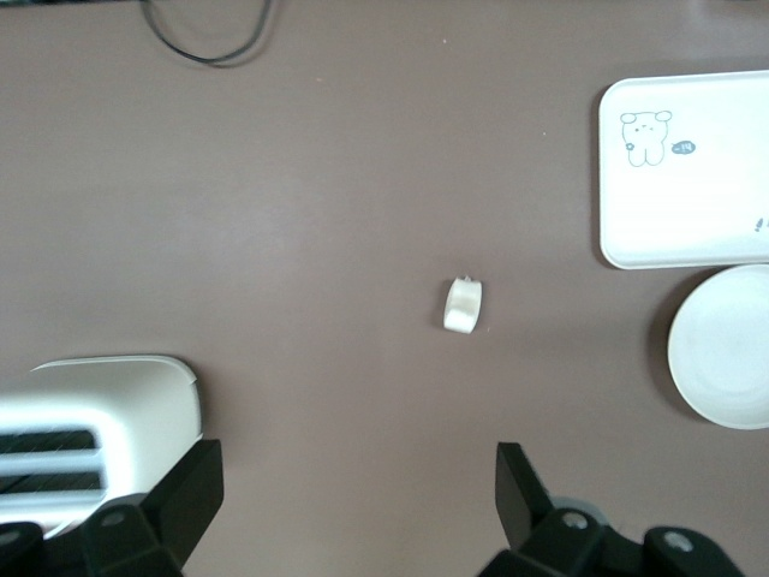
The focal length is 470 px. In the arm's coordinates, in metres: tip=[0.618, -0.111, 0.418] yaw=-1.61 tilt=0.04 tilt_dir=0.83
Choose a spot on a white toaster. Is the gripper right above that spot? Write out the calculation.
White toaster: at (94, 429)
Where the gripper would land: (391, 322)
Gap right in the picture ~ -0.279 m
Gap up in the picture ~ -0.078 m
Picture right, in the arm's axes = (cos(yaw), sin(yaw)) = (cos(-1.61), sin(-1.61)) = (-0.039, -0.999)
Picture up, in the arm's axes = (-sin(yaw), cos(yaw)) = (0.999, -0.039)
Move = gap right * picture right + gap up * picture up = -0.279 * (-0.039, -0.999) + (-0.078) * (0.999, -0.039) = (-0.067, 0.282) m
Target = tip + move = (0.618, -0.111) + (-0.067, 0.282) = (0.551, 0.171) m
Distance to move = sqrt((-0.067)**2 + 0.282**2) = 0.290 m
Lined up (within 0.02 m)? 0.290 >= 0.02, so no
